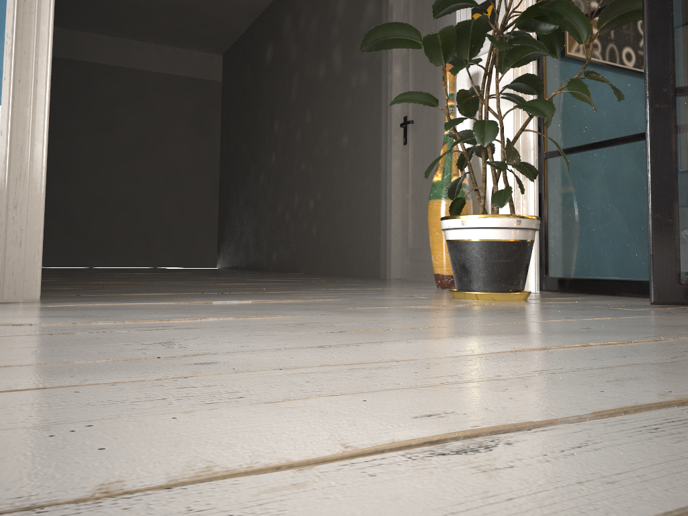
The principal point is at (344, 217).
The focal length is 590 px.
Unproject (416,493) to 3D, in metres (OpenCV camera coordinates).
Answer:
(0.04, 0.16, 0.34)

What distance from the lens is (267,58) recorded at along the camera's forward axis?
6.67 meters

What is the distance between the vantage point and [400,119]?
434cm

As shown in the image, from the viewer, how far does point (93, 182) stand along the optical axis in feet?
24.7

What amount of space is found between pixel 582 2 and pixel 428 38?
1.02m

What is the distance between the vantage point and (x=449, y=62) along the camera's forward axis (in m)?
2.44

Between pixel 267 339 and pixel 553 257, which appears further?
pixel 553 257

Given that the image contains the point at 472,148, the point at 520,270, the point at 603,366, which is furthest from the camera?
the point at 472,148

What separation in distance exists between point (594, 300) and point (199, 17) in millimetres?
6221

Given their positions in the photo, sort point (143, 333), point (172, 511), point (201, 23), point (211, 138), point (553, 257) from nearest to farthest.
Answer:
point (172, 511), point (143, 333), point (553, 257), point (201, 23), point (211, 138)

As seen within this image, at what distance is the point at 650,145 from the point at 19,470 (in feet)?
6.17

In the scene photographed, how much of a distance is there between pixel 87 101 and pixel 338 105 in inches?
163

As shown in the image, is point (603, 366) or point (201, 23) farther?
point (201, 23)

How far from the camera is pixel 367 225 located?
4.49 metres

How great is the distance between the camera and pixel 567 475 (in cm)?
37

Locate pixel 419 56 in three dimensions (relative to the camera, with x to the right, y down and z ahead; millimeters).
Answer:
(532, -1136, 4187)

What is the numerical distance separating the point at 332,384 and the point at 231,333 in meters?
0.46

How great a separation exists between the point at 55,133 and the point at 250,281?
5.17 metres

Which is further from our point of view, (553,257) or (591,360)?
(553,257)

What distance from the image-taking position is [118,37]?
25.5ft

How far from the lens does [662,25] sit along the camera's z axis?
1831 millimetres

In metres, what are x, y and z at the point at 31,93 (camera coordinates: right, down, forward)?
(-0.98, -0.39, 1.87)

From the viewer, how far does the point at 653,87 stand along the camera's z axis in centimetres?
183
